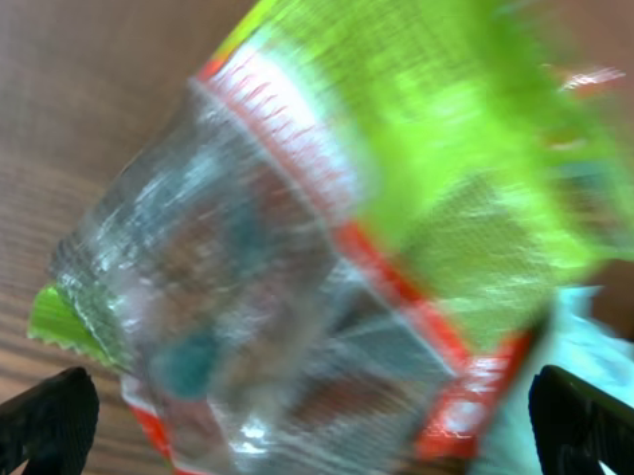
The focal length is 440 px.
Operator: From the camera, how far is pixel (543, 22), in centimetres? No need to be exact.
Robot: 16 centimetres.
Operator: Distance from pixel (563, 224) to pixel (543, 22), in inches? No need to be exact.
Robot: 3 inches.
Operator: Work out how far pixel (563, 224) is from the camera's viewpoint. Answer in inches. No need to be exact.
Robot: 6 inches.
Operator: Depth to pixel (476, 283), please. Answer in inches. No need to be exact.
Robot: 6 inches.
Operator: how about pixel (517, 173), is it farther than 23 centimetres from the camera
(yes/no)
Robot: No.
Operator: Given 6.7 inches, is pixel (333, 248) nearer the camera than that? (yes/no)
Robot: Yes.
